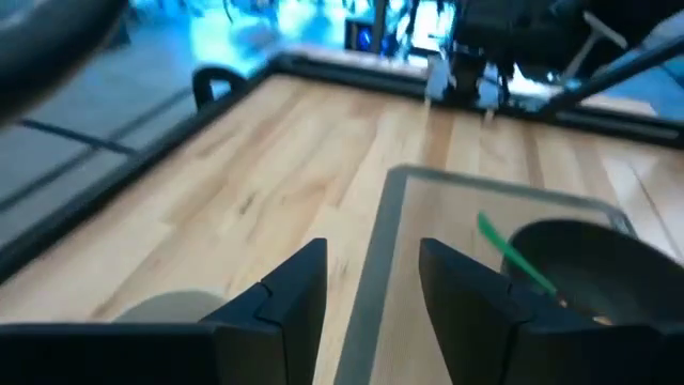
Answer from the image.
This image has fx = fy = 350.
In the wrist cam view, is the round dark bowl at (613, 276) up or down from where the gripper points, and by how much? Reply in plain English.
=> For the arm to point straight at the round dark bowl at (613, 276), its up/down shift in the gripper's own frame is 4.4 inches down.
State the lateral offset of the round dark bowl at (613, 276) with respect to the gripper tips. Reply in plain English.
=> Taken left-right from the claw, the round dark bowl at (613, 276) is located 8.8 inches to the right.
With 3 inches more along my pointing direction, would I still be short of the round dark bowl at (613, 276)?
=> Yes.
